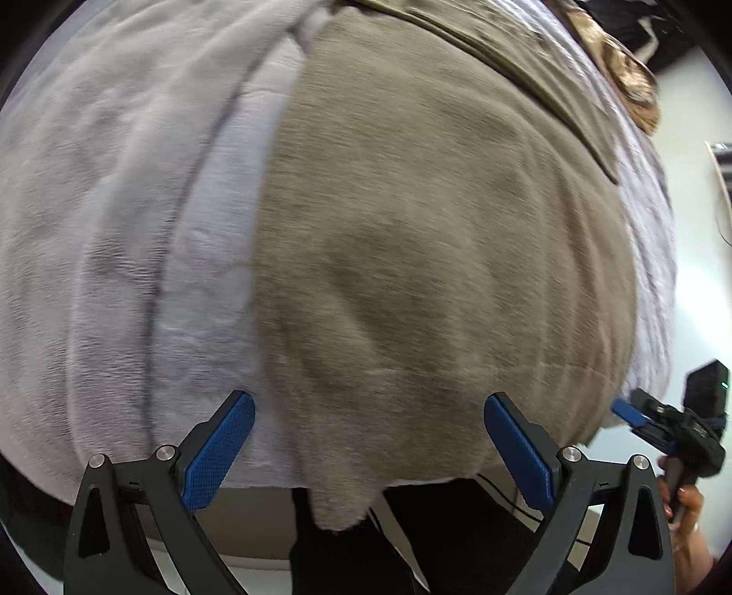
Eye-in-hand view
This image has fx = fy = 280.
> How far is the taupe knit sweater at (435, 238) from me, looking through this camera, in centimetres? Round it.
11 centimetres
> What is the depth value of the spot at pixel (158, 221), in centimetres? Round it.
9 centimetres
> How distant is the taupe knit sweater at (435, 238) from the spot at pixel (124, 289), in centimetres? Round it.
13 centimetres
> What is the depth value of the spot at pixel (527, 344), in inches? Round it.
5 inches
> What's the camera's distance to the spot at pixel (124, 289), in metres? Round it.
0.08 metres
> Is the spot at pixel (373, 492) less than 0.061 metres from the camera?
no
